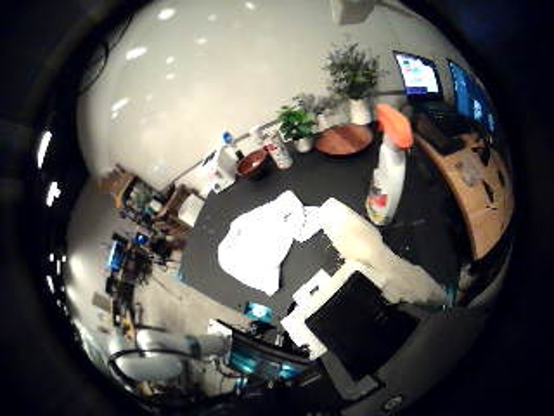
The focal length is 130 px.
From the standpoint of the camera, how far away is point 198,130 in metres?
0.829

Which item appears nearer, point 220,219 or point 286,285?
point 286,285

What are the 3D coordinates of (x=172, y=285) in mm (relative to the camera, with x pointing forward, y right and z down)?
(1700, -1851, 1433)

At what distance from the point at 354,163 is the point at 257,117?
2.105ft

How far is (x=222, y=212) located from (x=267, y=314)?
0.523 meters

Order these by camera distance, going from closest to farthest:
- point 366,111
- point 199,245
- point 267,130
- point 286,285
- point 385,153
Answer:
point 385,153 → point 286,285 → point 366,111 → point 199,245 → point 267,130

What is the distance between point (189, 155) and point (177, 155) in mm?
159

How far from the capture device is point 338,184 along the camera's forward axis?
0.432m

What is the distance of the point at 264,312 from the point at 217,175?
2.277 feet

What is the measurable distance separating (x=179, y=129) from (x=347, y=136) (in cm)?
118.8

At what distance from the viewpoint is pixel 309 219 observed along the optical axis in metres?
0.389

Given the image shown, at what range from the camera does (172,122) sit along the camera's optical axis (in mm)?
752

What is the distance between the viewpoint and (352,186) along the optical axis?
40.2 centimetres

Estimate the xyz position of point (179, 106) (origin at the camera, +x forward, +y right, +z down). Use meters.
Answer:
(0.653, -0.698, -0.712)

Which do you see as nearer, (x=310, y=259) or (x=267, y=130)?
(x=310, y=259)

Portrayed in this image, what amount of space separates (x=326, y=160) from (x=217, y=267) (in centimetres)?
64.3

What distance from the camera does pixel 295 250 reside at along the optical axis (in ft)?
1.236

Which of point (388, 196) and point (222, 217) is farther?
point (222, 217)

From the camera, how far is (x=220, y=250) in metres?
0.489

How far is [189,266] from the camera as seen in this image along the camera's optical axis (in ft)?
1.857

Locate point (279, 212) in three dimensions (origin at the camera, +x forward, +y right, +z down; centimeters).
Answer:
(39.6, 1.2, 2.2)

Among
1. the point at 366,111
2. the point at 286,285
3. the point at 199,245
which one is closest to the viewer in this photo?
the point at 286,285

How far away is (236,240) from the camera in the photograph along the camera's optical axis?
0.477 meters
